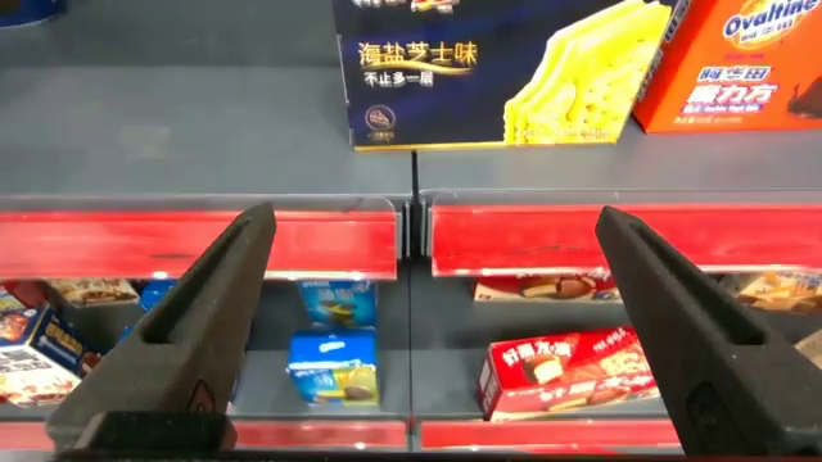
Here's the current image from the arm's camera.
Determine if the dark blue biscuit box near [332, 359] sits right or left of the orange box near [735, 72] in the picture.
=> Left.
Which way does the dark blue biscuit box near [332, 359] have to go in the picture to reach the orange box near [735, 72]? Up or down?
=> Up.
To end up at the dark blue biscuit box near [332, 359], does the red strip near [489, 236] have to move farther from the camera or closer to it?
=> Farther.
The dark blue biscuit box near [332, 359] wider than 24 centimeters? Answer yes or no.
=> No.
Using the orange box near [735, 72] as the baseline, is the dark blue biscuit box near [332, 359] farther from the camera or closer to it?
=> Farther.
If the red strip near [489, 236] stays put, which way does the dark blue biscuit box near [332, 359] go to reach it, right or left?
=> Right.
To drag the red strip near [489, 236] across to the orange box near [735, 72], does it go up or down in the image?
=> Up.
